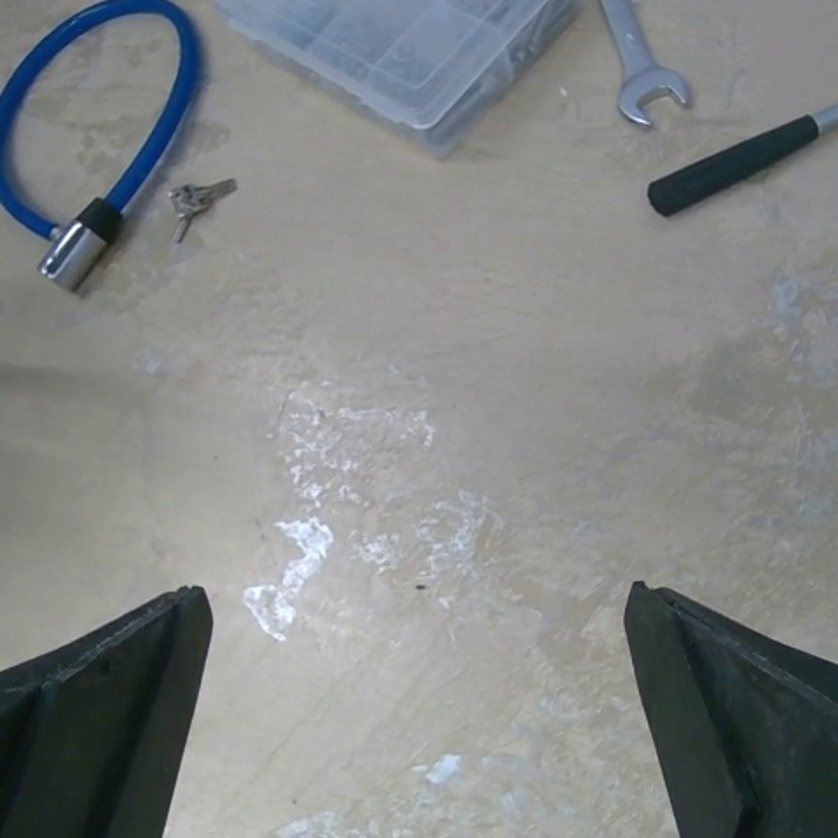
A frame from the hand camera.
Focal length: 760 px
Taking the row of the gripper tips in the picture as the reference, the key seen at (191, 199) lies above it.
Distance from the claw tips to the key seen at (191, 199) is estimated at 0.40 m.
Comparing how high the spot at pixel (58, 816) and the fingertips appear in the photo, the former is lower.
